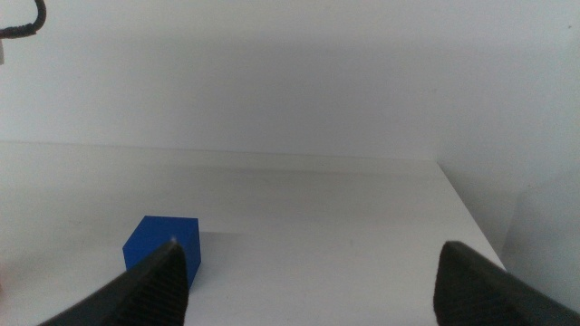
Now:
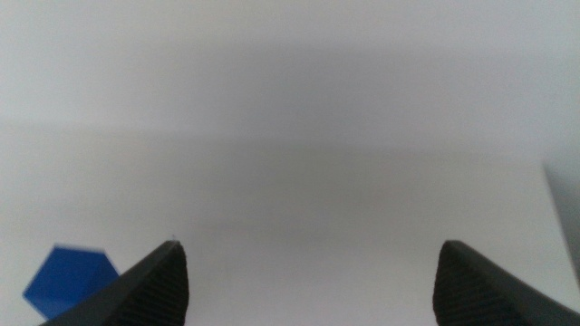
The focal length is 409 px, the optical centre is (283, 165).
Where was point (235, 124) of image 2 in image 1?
[138, 124]
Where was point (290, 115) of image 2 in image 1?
[195, 111]
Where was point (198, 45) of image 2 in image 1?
[104, 31]
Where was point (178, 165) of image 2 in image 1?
[69, 161]
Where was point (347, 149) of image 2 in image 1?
[253, 151]
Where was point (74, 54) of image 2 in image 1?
out of view
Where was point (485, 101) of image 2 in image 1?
[374, 93]
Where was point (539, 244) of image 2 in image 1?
[436, 210]
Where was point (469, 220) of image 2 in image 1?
[370, 196]
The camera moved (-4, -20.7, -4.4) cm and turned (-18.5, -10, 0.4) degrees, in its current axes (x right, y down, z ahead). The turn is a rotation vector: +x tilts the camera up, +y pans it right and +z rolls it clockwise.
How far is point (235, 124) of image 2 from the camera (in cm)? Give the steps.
In image 1: (138, 124)
Lens distortion: small
With the camera's turn undone = (138, 124) rotated by (18.5, 10, -0.4) degrees = (205, -13)
Disparity in y = -13 - 124 = -137 px
Pixels from centre = -13 - 165 = -178 px
Depth = (focal length * move down - pixels from centre * move ahead) / disparity = (409 * (-20.7) - (-178) * (-4.4)) / (-137) = (-8466.3 - 783.2) / (-137) = -9249.5 / (-137) = 67.5 cm
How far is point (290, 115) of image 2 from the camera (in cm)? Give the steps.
In image 1: (195, 111)
Lens distortion: small
With the camera's turn undone = (195, 111) rotated by (18.5, 10, -0.4) degrees = (262, -31)
Disparity in y = -31 - 115 = -146 px
Pixels from centre = -31 - 165 = -196 px
Depth = (focal length * move down - pixels from centre * move ahead) / disparity = (409 * (-20.7) - (-196) * (-4.4)) / (-146) = (-8466.3 - 862.4) / (-146) = -9328.7 / (-146) = 63.9 cm
